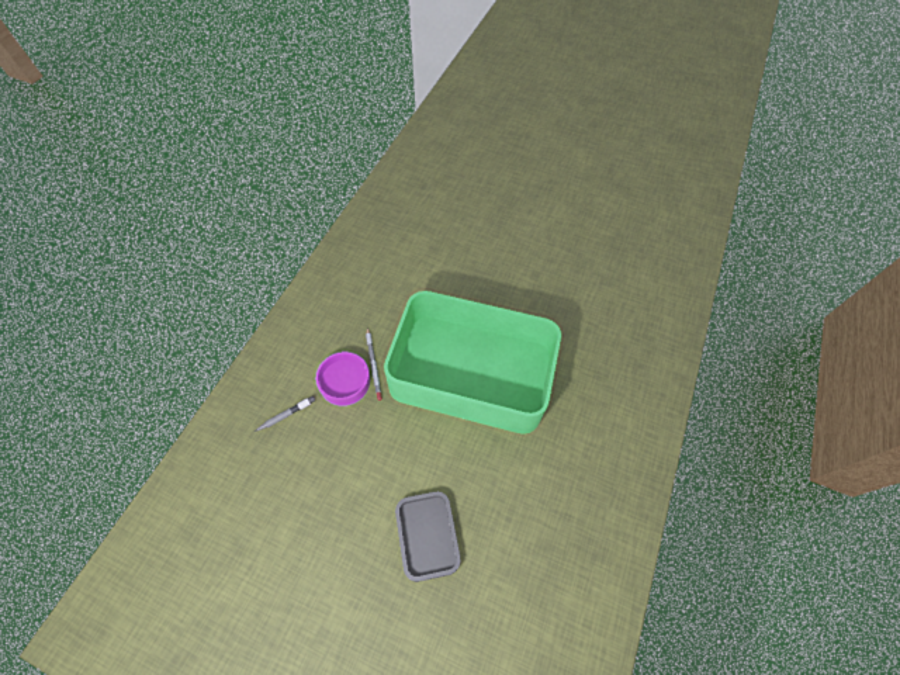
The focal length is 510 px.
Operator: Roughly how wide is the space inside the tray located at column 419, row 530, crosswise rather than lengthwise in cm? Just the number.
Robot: 6
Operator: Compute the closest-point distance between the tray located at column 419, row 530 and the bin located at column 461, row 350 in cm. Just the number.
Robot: 11
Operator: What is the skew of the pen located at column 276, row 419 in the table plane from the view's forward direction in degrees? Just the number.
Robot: 56
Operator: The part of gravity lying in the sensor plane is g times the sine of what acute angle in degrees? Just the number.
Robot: 29
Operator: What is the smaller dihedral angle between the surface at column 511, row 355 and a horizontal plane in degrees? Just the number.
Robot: 0
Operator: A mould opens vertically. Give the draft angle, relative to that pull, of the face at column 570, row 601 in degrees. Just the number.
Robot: 90
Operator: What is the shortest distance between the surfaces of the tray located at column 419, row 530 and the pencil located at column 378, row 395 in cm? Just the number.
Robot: 14
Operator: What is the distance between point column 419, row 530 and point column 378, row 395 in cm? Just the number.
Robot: 19
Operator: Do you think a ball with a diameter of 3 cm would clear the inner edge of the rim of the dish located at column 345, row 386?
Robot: yes
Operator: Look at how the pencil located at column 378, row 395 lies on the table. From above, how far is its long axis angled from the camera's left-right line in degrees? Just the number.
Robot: 77
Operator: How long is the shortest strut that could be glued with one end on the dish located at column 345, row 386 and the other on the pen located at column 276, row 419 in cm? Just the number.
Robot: 1
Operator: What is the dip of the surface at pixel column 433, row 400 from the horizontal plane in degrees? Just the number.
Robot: 90
